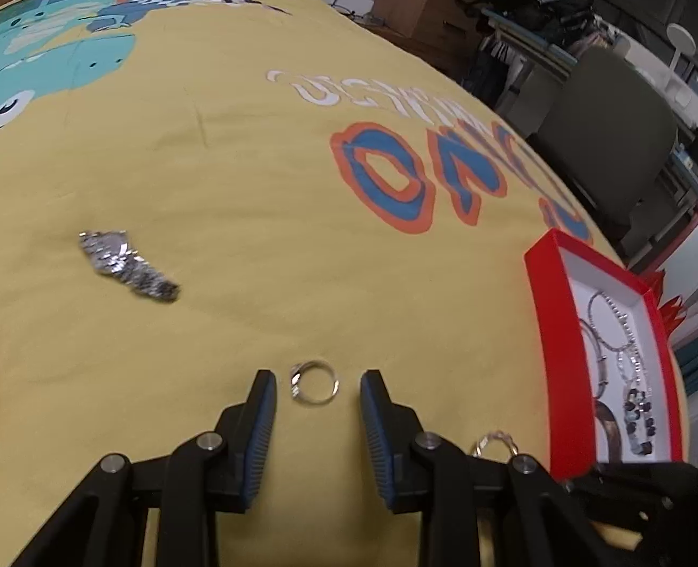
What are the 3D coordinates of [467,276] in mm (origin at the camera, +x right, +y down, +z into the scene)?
(77, -5, 203)

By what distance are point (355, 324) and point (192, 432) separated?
0.284 feet

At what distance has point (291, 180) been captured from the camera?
194mm

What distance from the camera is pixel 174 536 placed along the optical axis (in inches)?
1.67

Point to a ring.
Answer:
[316,387]

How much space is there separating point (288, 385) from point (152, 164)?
0.506 feet

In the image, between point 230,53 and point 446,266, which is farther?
point 230,53

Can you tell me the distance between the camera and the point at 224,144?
194 millimetres

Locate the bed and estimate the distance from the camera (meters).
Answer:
(216, 173), 0.177 meters

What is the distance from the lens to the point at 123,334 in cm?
11.4

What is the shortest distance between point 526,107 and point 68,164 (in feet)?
6.34

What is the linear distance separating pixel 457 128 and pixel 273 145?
0.772ft

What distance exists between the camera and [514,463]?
0.07 meters

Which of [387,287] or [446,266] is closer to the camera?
[387,287]

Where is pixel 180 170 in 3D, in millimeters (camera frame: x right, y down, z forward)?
(-99, -69, 170)

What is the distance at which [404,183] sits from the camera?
9.20 inches

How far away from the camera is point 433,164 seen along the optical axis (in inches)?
10.33

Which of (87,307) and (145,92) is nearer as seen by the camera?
(87,307)

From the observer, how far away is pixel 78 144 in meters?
0.15
